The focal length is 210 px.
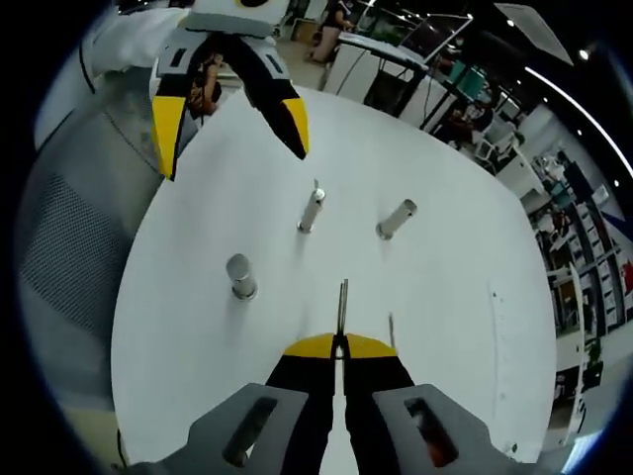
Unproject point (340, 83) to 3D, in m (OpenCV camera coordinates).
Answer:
(0.111, -1.496, 1.569)

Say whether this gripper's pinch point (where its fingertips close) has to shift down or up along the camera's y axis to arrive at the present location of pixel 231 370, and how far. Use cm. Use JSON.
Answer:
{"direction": "down", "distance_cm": 5.8}

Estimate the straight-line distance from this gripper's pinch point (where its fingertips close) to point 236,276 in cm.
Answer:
7.9

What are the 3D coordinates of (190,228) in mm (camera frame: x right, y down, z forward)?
(-158, -17, 202)

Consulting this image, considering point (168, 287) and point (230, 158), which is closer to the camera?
point (168, 287)

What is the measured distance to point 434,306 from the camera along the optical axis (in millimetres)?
257

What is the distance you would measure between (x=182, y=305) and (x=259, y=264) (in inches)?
3.73

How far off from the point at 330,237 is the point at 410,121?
1.954 m

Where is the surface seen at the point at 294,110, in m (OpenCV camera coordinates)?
(-0.025, -0.095, 0.128)

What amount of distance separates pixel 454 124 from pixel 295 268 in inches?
89.75

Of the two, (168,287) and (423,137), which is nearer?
(168,287)

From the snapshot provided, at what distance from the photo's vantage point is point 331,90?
1673mm

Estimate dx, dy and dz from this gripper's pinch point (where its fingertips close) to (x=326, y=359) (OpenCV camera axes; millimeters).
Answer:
(-5, -11, -44)

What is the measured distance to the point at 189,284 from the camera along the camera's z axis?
17.7 centimetres

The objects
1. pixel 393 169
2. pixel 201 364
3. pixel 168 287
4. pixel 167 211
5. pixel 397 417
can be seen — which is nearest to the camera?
pixel 397 417

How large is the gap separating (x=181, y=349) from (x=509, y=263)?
2.133ft

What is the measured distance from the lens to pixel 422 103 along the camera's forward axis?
1454 millimetres

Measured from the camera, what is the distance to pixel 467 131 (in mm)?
1583

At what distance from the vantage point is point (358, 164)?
335mm

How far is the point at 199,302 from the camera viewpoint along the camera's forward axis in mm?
174

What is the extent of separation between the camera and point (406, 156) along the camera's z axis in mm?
403

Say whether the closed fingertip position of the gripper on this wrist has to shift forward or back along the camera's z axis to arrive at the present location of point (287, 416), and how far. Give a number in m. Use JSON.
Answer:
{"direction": "back", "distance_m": 0.082}

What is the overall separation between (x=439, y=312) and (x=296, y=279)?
20.1 cm

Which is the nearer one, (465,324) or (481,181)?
(465,324)

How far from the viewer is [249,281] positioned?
16.4 centimetres

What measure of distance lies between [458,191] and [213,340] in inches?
21.09

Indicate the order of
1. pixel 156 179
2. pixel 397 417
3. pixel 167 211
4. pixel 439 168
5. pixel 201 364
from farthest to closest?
pixel 439 168 → pixel 156 179 → pixel 167 211 → pixel 201 364 → pixel 397 417
